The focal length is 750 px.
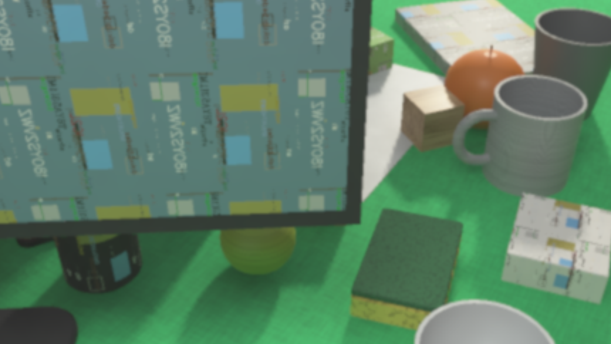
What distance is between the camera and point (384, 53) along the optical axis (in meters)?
0.87

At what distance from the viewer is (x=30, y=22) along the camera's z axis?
0.34 m

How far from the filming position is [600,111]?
80.5 cm

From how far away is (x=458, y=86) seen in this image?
0.74 metres

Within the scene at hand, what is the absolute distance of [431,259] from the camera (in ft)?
1.87

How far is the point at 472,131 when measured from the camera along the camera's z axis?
0.77m

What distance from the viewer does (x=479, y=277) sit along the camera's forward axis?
0.59m

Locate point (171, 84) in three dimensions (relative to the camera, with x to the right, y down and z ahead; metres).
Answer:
(-0.063, -0.041, 0.359)

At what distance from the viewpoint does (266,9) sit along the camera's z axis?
340 millimetres

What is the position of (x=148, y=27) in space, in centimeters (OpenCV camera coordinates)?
(-7.0, -6.5, 34.2)

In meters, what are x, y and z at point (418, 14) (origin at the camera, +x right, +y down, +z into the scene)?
(0.147, -0.203, 0.973)

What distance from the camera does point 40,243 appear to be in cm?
62.6
